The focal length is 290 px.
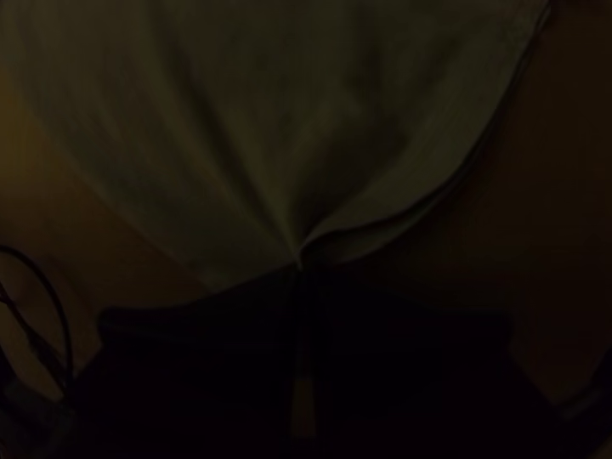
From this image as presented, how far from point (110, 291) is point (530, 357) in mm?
254

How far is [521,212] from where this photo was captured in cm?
11.1

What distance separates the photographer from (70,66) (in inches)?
4.13

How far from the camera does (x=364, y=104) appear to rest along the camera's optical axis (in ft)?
0.344

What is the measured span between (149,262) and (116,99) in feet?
0.271

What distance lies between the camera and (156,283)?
0.425 feet

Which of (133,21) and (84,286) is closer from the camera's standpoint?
(133,21)

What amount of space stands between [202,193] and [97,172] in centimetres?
6.4

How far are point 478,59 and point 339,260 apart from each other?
108mm

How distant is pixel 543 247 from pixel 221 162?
0.162 meters

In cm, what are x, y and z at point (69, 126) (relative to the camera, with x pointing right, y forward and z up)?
(-13.2, 11.4, 5.2)

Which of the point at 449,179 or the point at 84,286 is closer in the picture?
the point at 449,179

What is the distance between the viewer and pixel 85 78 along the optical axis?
0.353 feet

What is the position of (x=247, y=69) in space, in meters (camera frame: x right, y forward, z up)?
(-0.024, 0.105, 0.065)

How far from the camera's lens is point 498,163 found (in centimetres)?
10.8

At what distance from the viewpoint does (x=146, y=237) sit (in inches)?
4.83

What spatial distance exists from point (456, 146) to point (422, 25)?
2.14 inches

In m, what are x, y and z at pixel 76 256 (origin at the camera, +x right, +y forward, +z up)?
(-0.135, 0.133, -0.021)

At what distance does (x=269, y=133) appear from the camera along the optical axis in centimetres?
11.0

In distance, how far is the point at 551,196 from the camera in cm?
10.8
